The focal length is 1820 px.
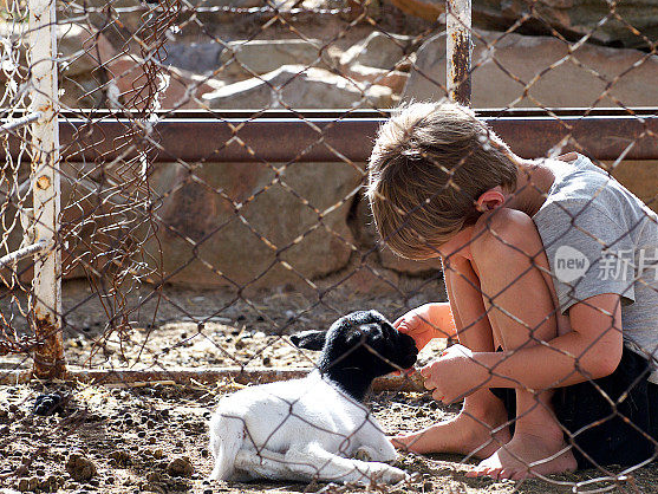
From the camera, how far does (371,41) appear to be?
11440 millimetres

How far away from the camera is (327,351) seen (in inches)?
196

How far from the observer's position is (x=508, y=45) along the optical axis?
957 cm

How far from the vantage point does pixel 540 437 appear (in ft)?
15.6

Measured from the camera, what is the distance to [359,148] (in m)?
5.10

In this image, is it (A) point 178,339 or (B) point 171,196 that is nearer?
(A) point 178,339

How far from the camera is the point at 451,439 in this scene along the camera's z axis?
203 inches

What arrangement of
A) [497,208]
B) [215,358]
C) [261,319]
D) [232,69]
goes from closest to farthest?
[497,208]
[215,358]
[261,319]
[232,69]

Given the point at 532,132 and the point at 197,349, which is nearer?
the point at 532,132

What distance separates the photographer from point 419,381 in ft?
20.3

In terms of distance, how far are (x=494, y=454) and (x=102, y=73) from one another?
630 cm

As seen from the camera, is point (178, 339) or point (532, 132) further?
point (178, 339)

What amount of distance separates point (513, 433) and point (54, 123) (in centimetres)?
179

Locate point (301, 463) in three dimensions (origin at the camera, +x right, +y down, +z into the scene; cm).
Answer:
(-7, 54, 450)

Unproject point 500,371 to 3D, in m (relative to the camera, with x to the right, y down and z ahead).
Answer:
(0.42, 0.30, 4.44)

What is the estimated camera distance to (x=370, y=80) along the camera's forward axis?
35.0 ft

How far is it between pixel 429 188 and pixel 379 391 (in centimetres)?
228

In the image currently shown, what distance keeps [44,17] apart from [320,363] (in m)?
1.81

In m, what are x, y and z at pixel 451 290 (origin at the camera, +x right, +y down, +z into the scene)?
(0.34, 0.12, 5.04)

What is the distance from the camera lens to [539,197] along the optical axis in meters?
4.74

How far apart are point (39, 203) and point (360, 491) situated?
1962 mm

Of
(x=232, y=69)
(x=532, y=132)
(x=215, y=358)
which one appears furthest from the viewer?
(x=232, y=69)

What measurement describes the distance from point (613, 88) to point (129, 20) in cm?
362
